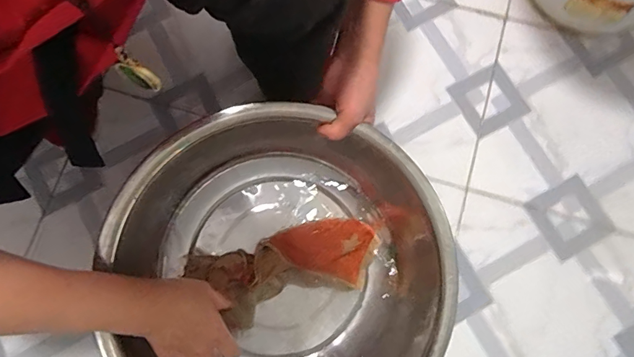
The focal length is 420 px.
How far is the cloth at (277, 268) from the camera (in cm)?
56.2
